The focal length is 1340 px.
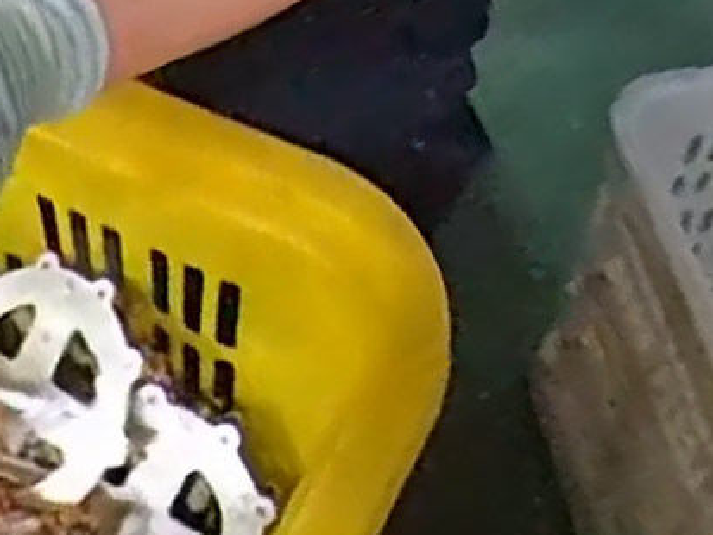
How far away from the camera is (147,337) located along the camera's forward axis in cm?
67.3

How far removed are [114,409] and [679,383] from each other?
30.3 centimetres

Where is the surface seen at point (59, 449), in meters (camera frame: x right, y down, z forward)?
(-0.141, 0.087, 0.628)

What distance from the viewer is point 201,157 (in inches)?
22.72

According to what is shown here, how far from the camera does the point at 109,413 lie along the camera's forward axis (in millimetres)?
620

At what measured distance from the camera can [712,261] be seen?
2.842 feet

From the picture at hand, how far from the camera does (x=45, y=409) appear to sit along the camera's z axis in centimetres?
63.3

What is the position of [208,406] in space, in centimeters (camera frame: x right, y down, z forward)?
(-7.6, 7.2, 68.5)

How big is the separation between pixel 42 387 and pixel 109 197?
102mm

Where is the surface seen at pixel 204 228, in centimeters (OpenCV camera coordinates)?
(-6.8, -1.7, 59.2)

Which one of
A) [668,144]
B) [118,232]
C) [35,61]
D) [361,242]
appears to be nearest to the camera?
[35,61]

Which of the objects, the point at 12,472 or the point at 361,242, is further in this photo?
the point at 12,472

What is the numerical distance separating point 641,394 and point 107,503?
0.32 m

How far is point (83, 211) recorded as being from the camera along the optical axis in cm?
62.2

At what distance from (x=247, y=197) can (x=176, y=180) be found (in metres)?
0.04

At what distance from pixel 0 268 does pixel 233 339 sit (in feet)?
0.48

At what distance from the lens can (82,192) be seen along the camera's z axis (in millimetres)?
612

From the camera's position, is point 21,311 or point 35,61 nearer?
point 35,61

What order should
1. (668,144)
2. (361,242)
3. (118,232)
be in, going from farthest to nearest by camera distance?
(668,144)
(118,232)
(361,242)

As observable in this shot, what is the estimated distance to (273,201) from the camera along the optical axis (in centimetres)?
57.1

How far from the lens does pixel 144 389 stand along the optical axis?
0.64 m

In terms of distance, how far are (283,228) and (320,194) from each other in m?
0.02

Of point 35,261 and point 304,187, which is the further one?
point 35,261
